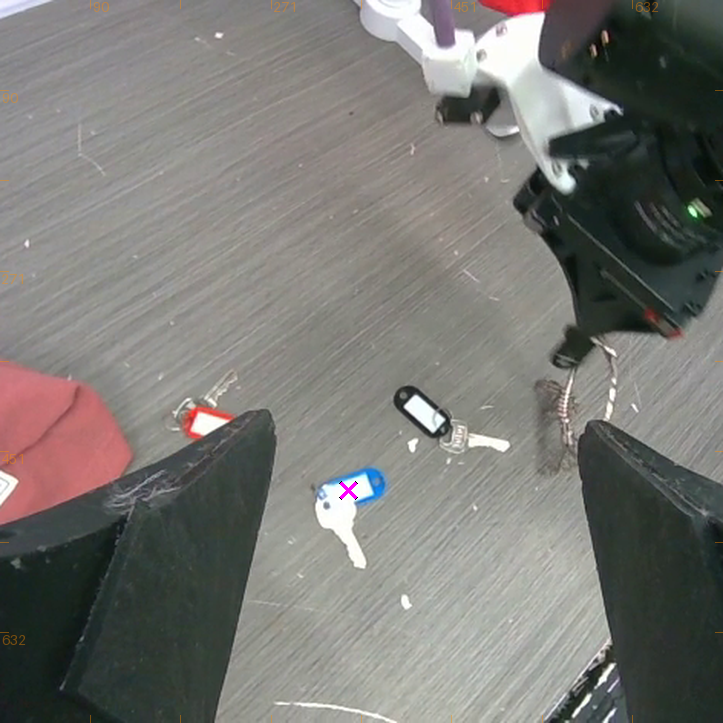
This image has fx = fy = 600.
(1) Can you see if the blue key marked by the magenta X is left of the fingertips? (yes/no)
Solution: Yes
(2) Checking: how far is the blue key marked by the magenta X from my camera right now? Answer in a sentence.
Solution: In this image, the depth of the blue key marked by the magenta X is roughly 16.2 in.
